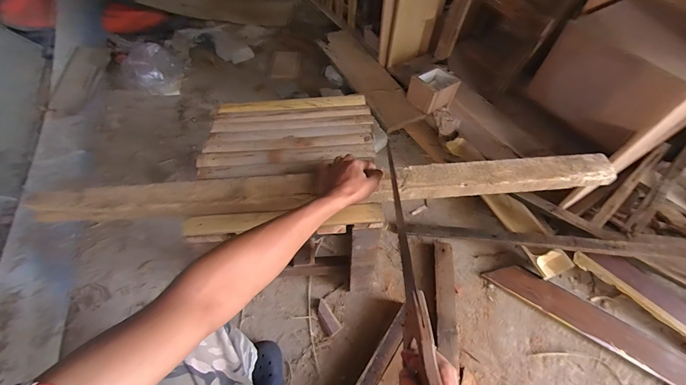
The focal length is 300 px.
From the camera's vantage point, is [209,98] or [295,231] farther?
[209,98]

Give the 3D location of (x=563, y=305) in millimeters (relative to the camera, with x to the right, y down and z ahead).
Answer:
(607, 313, 826)

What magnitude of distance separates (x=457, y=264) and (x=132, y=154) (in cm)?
118.6

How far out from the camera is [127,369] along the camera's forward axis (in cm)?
25.0

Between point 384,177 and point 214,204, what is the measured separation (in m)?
0.322

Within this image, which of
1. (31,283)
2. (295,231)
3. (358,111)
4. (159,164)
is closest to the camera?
(295,231)

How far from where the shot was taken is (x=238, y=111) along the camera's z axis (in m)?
0.726

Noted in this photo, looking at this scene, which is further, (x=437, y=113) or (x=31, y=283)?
(x=437, y=113)

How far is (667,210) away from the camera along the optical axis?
37.38 inches

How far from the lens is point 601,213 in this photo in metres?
0.948

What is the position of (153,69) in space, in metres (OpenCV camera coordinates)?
(-0.822, -0.533, 1.302)

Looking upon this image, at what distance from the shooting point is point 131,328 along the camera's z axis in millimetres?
267

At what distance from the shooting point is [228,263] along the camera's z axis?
347 millimetres

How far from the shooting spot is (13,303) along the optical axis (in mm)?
816

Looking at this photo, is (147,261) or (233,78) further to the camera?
(233,78)

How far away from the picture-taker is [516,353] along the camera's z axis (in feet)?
2.605

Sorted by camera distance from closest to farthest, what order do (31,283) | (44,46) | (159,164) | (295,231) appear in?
(295,231)
(31,283)
(159,164)
(44,46)

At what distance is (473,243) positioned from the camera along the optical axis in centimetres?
94.3

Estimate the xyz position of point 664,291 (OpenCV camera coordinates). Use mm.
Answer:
(865, 268, 805)

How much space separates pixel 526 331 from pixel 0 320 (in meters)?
1.421

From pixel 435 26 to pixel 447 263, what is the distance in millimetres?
1075

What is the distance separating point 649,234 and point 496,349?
0.632 metres

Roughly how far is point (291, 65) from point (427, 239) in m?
1.092
